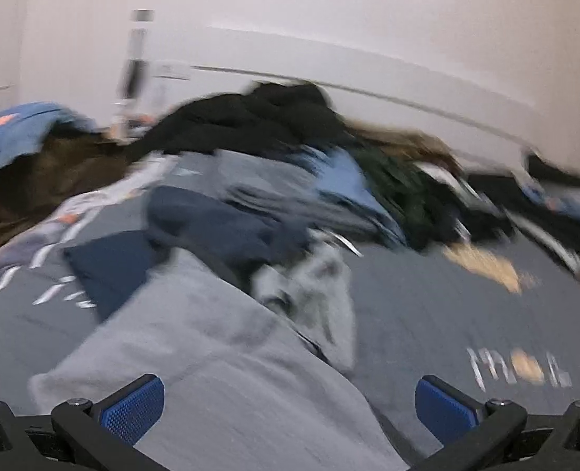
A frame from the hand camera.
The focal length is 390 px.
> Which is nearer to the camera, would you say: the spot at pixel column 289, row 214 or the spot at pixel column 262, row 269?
the spot at pixel column 262, row 269
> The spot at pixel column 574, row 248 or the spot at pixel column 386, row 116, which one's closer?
the spot at pixel column 574, row 248
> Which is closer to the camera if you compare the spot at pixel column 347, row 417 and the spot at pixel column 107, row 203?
the spot at pixel column 347, row 417
